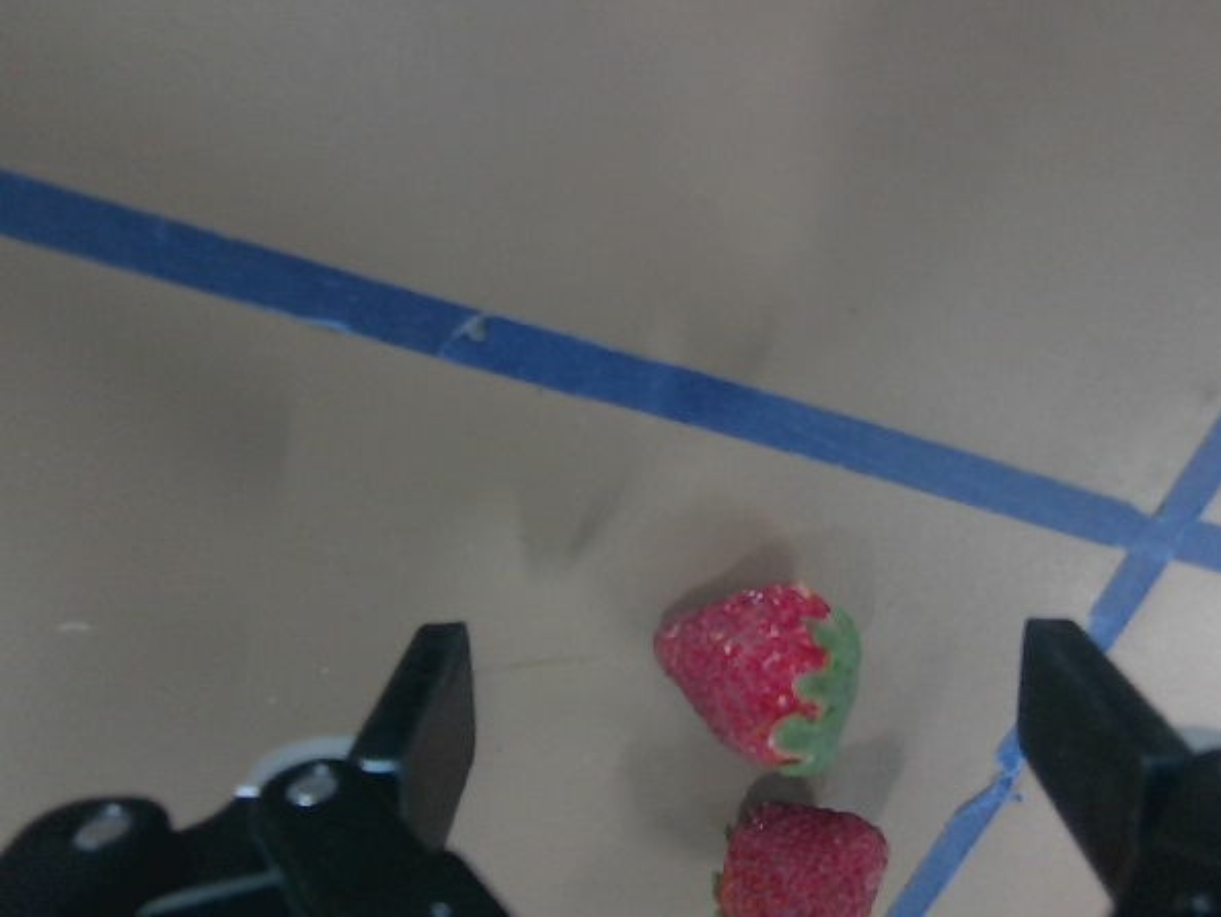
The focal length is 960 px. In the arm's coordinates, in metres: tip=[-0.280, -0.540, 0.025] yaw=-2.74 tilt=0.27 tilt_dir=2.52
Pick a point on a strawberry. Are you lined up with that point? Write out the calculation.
Strawberry: at (765, 658)
Where the gripper would land: (740, 645)
Offset right in the image ≈ 0.004 m
Offset up in the image ≈ -0.002 m
Image right, in the arm's axes = (cos(yaw), sin(yaw)) = (cos(-2.74), sin(-2.74)) = (-0.920, -0.391)
Image up, in the arm's axes = (-sin(yaw), cos(yaw)) = (0.391, -0.920)
Move = offset right × image right + offset up × image up = 0.004 × (-0.920, -0.391) + (-0.002) × (0.391, -0.920) = (-0.004, 0.000) m
Goal = tip + move = (-0.280, -0.540) + (-0.004, 0.000) = (-0.284, -0.540) m
Length of the move = √((-0.004)² + 0.000²) = 0.004 m
Lined up (within 0.02 m)? 0.004 < 0.02, so yes
